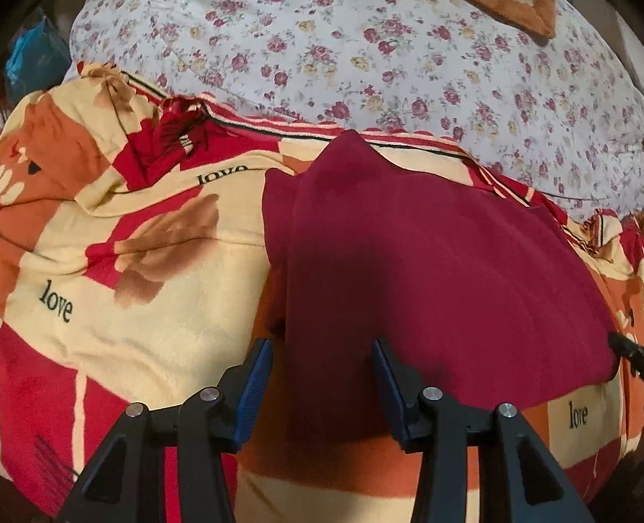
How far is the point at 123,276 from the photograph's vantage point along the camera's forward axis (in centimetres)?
16.7

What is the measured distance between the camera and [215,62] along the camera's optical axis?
0.274m

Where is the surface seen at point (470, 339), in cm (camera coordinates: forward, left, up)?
(13.0, -8.6, -4.4)

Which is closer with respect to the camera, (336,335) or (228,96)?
(336,335)

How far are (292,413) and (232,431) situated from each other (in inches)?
2.01

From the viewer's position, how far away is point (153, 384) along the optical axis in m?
0.113

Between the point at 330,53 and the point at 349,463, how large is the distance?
431 mm

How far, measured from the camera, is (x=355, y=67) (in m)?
0.283

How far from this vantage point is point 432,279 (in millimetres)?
147

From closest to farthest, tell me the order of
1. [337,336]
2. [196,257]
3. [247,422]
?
[247,422]
[337,336]
[196,257]

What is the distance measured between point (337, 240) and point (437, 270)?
6.5 cm

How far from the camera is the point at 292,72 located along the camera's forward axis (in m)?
0.287

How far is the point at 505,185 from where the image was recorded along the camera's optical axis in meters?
0.327

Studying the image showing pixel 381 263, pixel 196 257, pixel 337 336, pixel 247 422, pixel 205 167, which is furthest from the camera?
pixel 205 167

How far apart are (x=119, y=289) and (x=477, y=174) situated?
0.446m

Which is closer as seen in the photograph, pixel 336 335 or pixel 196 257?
pixel 336 335

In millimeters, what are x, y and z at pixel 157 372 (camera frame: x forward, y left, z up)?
(117, 93, -61)

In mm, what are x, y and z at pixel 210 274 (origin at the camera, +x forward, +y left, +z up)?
(170, 77, -8)

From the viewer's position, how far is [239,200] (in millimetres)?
220

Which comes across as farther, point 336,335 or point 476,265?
point 476,265

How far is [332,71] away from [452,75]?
174 millimetres

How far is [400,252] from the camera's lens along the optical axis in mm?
153

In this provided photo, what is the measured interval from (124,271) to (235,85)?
28.3 centimetres
